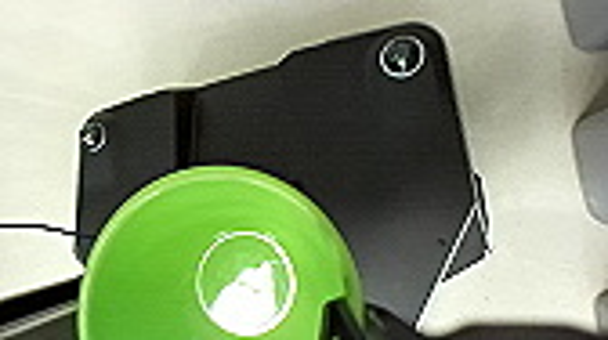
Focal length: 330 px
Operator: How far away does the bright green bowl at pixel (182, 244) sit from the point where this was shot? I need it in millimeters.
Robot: 172
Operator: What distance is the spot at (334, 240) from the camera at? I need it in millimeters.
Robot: 154
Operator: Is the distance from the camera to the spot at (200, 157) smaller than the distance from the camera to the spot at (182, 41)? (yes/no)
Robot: Yes.
